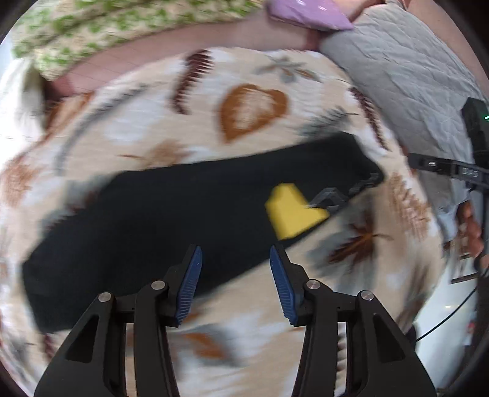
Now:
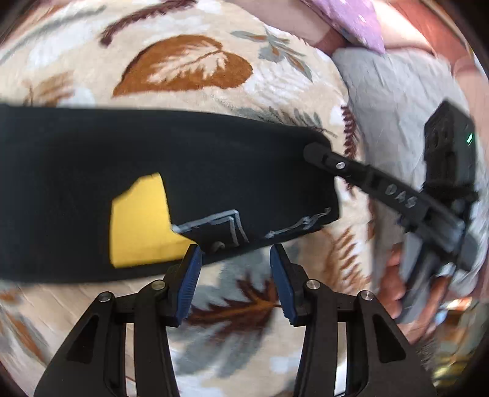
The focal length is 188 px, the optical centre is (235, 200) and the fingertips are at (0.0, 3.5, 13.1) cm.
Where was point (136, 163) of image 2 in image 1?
[266, 183]
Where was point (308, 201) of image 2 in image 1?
[358, 172]
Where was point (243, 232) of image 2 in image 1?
[343, 195]
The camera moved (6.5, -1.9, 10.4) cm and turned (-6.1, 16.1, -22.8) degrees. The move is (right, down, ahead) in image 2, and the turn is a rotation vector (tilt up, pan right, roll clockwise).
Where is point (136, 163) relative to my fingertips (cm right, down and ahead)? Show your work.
Same point in image 1: (266, 183)
Lens distortion: too large to triangulate
Depth by eye: about 12.0 cm
Right of the camera: about -7.1 cm
Down from the camera: about -2.6 cm
Offset = (right, down, depth) - fingertips = (-7.1, -2.6, 12.0) - (0.0, 3.5, 13.1) = (-7.1, -6.1, -1.1) cm
Between the fingers? no
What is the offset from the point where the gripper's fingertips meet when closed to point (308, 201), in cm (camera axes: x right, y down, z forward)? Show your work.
Same point in image 1: (358, 172)
Lens distortion: too large to triangulate
Depth by eye: about 17.2 cm
Right of the camera: about 7.1 cm
Down from the camera: about 0.1 cm
Offset = (right, down, depth) - fingertips = (7.1, 0.1, 17.2) - (0.0, 3.5, 13.1) = (7.1, -3.4, 4.1) cm
Between the fingers? no
